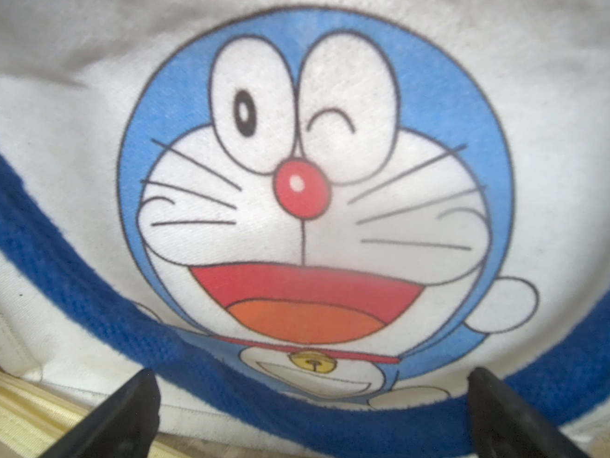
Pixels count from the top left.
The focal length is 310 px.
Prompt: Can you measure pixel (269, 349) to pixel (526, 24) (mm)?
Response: 119

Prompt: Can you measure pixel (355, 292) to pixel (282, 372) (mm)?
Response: 54

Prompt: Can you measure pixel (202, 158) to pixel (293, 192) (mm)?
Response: 26

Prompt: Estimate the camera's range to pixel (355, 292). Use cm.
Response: 10

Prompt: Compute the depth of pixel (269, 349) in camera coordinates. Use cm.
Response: 12

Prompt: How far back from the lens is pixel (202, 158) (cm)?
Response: 8

